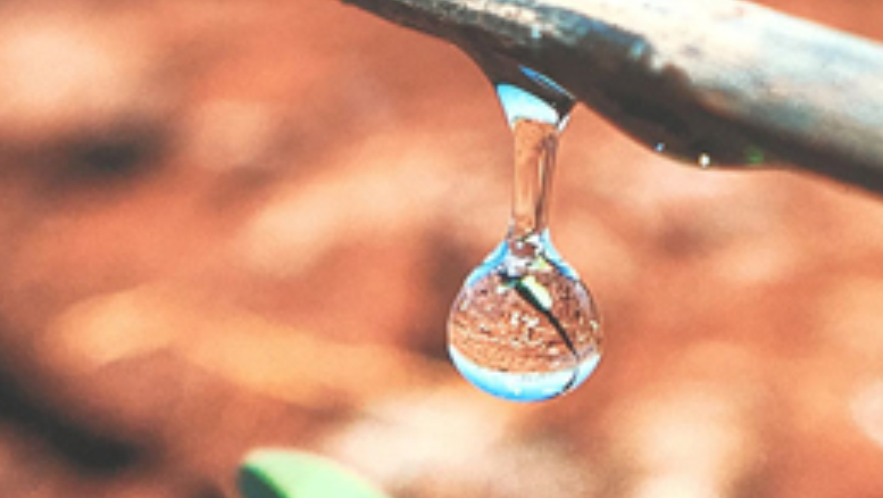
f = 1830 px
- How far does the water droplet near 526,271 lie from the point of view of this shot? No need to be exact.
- 8 cm or so.
